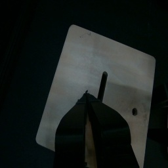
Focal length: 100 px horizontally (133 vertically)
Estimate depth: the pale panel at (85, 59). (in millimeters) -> It's 160 millimeters away.
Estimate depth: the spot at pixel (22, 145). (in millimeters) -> It's 205 millimeters away.
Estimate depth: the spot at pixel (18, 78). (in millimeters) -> It's 224 millimeters away.
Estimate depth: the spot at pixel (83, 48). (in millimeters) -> It's 163 millimeters away.
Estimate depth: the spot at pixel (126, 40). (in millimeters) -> It's 244 millimeters away.
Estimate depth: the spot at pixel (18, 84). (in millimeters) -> It's 222 millimeters away.
